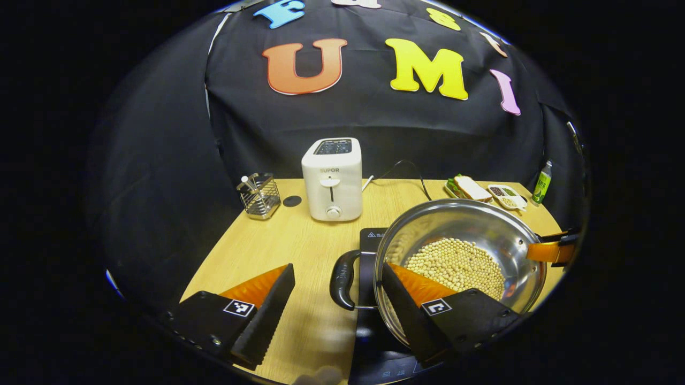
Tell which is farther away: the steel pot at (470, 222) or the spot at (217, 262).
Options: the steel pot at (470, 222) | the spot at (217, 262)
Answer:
the spot at (217, 262)
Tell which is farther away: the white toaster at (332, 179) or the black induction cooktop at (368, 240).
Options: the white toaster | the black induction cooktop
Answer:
the white toaster
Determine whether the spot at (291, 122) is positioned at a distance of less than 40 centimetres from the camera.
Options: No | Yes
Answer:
No
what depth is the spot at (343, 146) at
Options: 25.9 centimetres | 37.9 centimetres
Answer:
37.9 centimetres
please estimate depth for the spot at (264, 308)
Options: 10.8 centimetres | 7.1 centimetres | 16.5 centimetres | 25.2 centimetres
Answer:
7.1 centimetres
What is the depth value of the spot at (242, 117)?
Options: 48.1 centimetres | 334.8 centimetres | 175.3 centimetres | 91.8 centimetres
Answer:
48.1 centimetres
